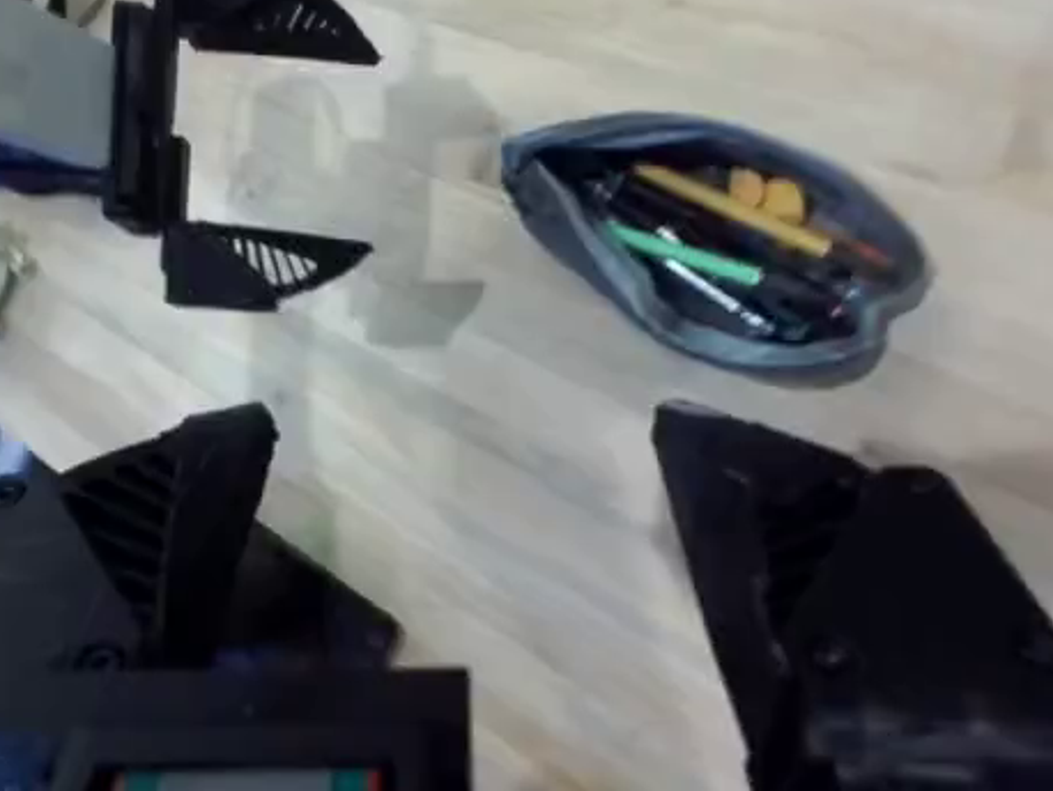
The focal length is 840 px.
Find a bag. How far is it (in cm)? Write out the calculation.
Pixel: (723, 240)
Edges: (502, 165), (907, 310)
Apparent size = √((907 - 502)² + (310 - 165)²) = 430 px
Physical size ≈ 22.5 cm
Distance from the camera = focal length · physical size / apparent size = 840 · 22.5 / 430 = 44.0 cm
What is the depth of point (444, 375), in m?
0.562
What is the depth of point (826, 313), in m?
0.431
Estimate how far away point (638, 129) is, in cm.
42.5
